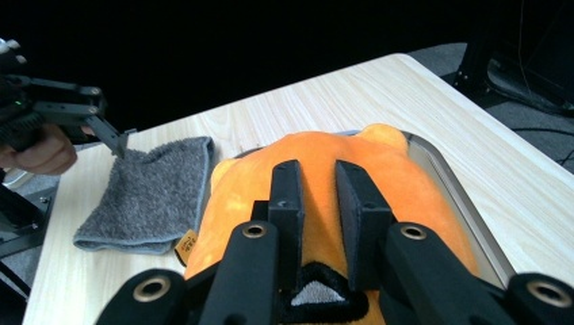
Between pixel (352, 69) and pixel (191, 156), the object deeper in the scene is pixel (352, 69).
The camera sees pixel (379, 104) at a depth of 448 millimetres.
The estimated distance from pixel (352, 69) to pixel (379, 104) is 110 millimetres.
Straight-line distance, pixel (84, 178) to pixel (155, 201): 166 millimetres.
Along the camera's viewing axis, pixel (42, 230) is 1192 millimetres out.
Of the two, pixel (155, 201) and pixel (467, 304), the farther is pixel (155, 201).
